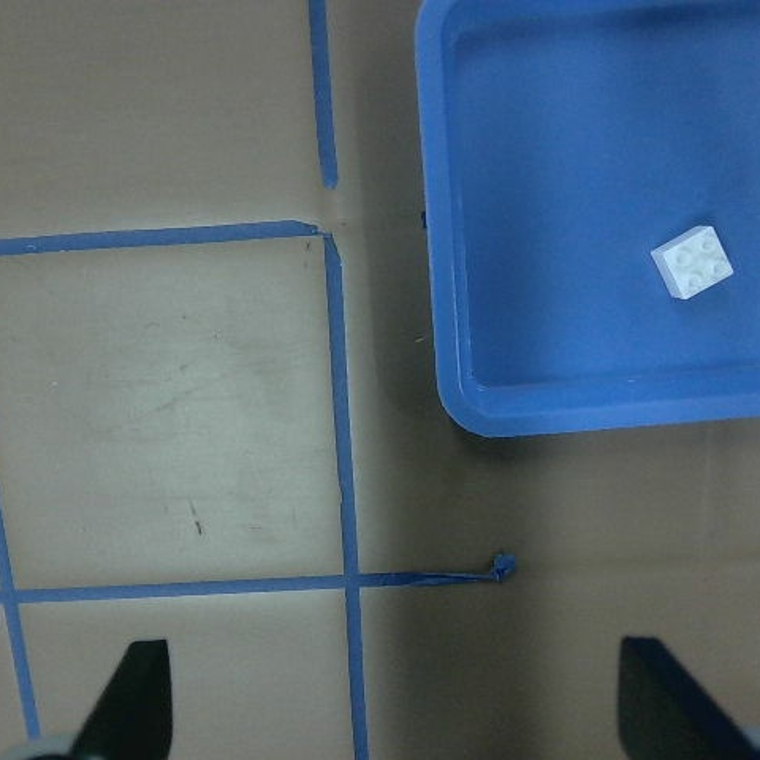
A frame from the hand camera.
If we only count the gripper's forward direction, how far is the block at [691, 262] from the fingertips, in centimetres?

About 28.5 centimetres along the axis.

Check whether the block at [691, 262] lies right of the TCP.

yes

